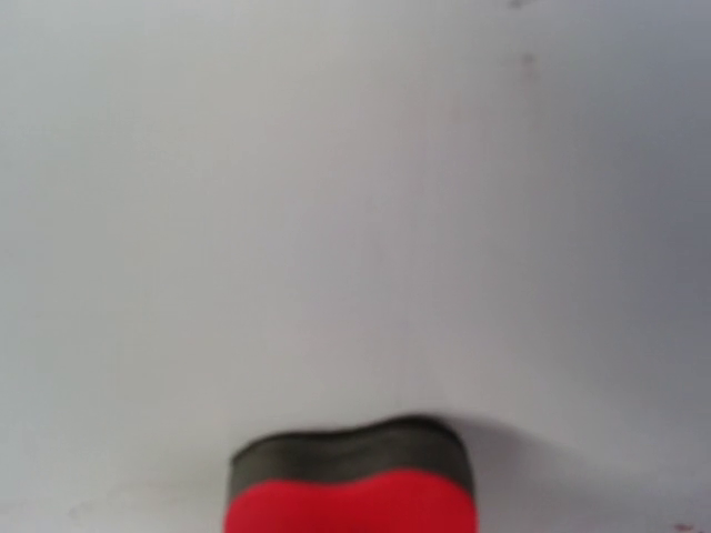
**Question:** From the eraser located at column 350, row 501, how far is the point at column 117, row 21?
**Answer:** Approximately 65 mm

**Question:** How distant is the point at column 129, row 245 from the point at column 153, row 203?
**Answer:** Approximately 7 mm

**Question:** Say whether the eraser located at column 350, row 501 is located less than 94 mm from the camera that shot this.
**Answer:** Yes

